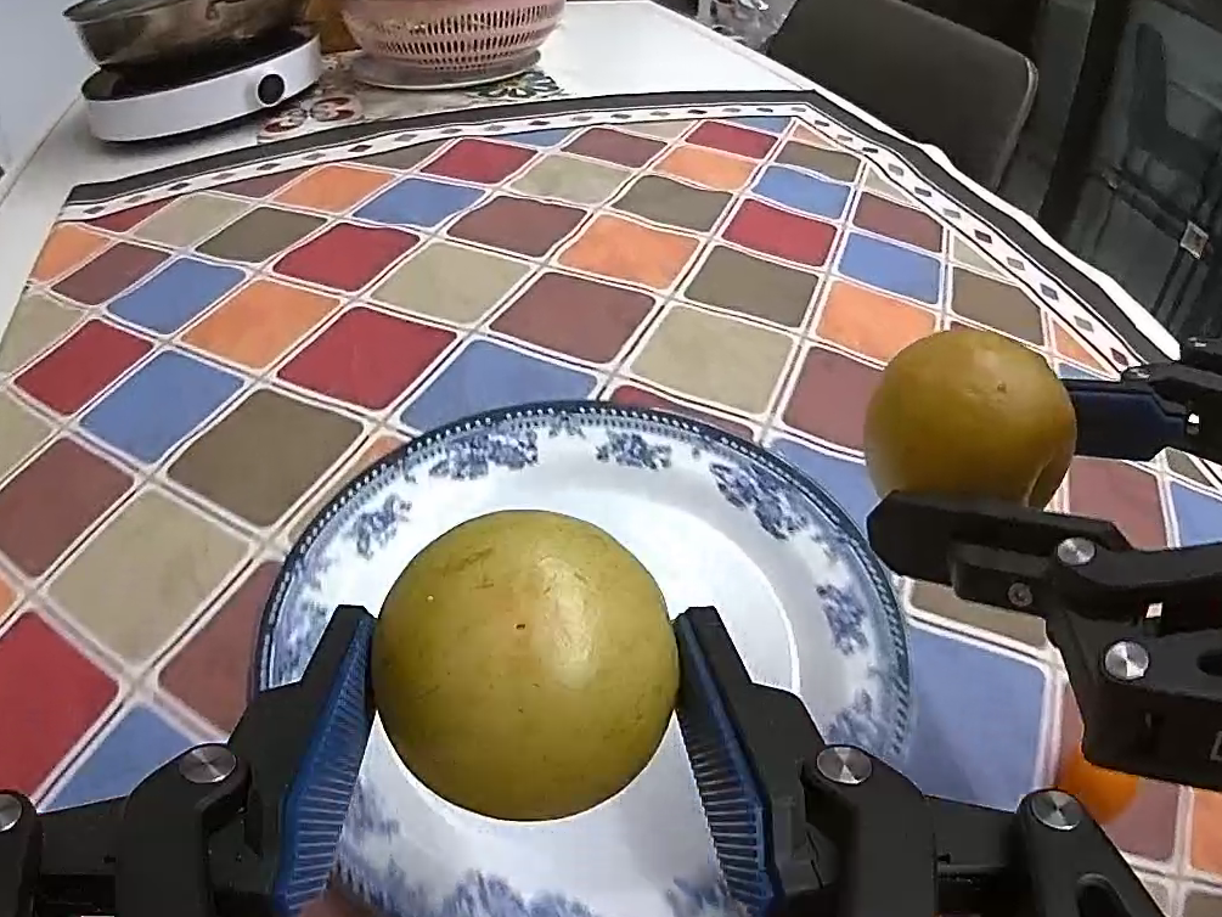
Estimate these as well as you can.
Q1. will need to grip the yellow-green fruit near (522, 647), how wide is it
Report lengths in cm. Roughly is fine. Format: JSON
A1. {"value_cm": 4}

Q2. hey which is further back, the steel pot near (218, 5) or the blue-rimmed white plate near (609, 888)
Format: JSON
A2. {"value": "steel pot"}

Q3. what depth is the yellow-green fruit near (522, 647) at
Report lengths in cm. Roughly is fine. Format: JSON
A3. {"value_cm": 9}

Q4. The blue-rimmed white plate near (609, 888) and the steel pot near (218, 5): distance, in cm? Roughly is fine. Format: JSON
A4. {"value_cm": 66}

